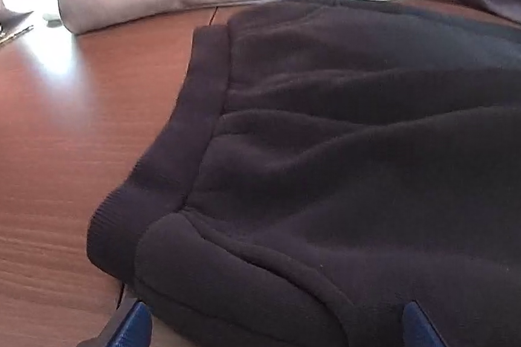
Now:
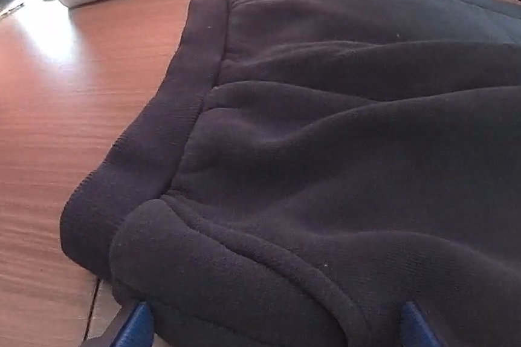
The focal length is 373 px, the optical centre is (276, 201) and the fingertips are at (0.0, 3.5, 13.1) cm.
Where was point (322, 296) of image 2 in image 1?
[326, 299]
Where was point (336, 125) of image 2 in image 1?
[333, 149]
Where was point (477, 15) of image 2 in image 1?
[462, 38]
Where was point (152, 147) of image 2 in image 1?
[169, 169]
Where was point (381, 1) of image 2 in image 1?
[372, 30]
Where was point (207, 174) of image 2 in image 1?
[219, 193]
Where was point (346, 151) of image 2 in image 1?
[341, 173]
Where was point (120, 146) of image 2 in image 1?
[140, 168]
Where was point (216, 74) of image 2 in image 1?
[222, 102]
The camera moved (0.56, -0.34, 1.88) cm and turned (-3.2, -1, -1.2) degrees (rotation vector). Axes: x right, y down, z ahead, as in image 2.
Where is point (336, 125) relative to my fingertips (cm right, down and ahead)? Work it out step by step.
Same point in image 1: (333, 149)
Lens distortion: small
With the camera's turn undone = (333, 149) rotated by (3.2, 1, 1.2) degrees = (342, 129)
Parallax in x = 342 - 336 = 6 px, too small to triangulate
Depth ≈ 14.2 cm
Right of the camera = (x - centre x) × depth / focal length = (336 - 276) × 14.2 / 373 = 2.3 cm
Down from the camera = (y - centre y) × depth / focal length = (125 - 201) × 14.2 / 373 = -2.9 cm
Offset = (right, down, depth) - fingertips = (2.3, -2.9, 14.2) - (0.0, 3.5, 13.1) = (2.3, -6.4, 1.1) cm
Would closing now pinch that exact spot? no
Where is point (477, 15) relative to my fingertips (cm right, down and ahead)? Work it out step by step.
Same point in image 1: (462, 38)
Lens distortion: too large to triangulate
Depth ≈ 22.5 cm
Right of the camera ≈ 15.2 cm
Down from the camera ≈ -14.1 cm
Offset = (right, down, depth) - fingertips = (15.2, -14.1, 22.5) - (0.0, 3.5, 13.1) = (15.2, -17.6, 9.4) cm
Would closing now pinch that exact spot? no
